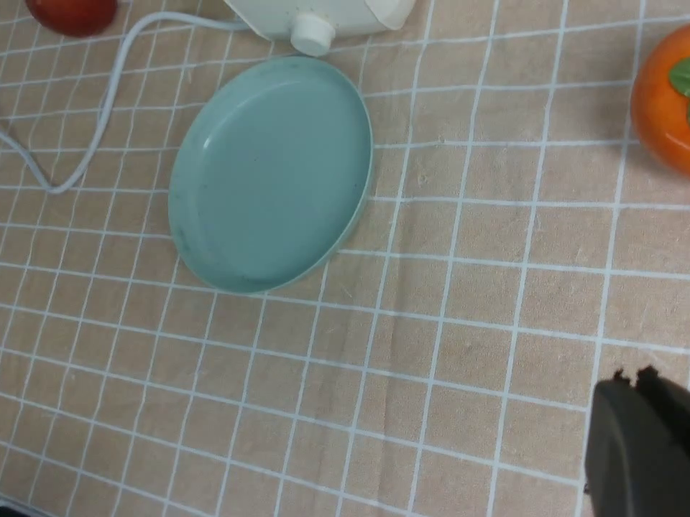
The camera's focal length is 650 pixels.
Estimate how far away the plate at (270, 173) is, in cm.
48.3
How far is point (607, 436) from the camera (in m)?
0.094
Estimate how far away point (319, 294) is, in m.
0.469
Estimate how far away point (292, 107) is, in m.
0.502
